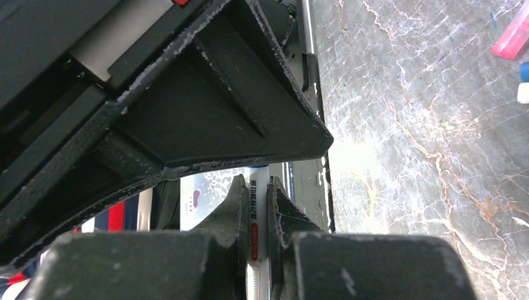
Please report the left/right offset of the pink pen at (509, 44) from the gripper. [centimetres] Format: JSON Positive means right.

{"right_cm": 15.2}

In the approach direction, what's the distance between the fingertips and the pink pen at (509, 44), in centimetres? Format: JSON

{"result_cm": 7.2}

